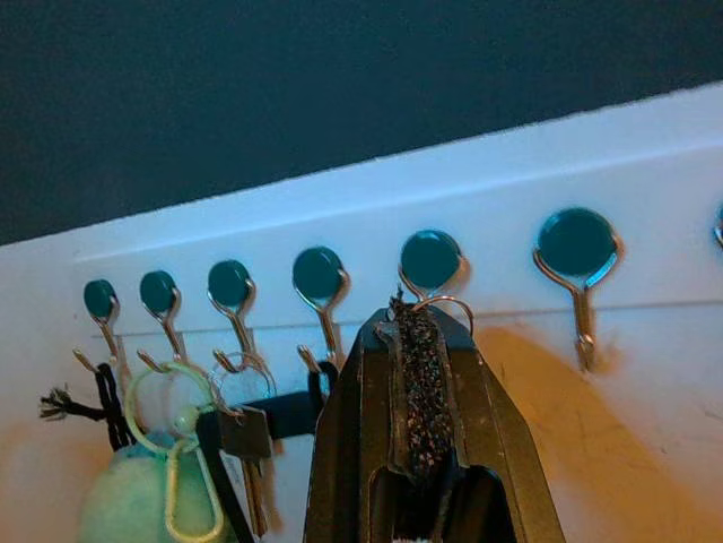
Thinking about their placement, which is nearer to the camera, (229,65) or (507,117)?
(507,117)

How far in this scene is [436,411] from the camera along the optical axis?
7.5 centimetres

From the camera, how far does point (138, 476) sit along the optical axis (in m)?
0.188

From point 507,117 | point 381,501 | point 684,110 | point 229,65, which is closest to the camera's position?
point 381,501

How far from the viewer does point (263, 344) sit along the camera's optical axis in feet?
0.592

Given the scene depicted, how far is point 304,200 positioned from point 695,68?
0.386 feet

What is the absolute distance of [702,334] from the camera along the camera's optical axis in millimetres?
113

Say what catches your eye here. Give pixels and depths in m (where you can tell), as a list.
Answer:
- white rack (633,171): 0.116 m
- hook (428,273): 0.141 m
- green plush charm (141,499): 0.182 m
- key ring (442,306)

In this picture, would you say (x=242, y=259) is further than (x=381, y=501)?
Yes

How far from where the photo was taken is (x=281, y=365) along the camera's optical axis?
17.9 cm

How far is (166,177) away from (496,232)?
13.9 cm

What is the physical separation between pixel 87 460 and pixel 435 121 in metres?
0.246

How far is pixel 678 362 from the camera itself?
0.385 ft

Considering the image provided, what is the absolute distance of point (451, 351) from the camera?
0.087 metres

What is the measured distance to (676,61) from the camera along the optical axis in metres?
0.111

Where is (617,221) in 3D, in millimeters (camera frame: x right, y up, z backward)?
(68, 12, -119)

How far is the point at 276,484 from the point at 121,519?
64 millimetres

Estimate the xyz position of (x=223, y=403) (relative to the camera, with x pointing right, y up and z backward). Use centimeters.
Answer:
(-6.0, -6.0, -19.3)
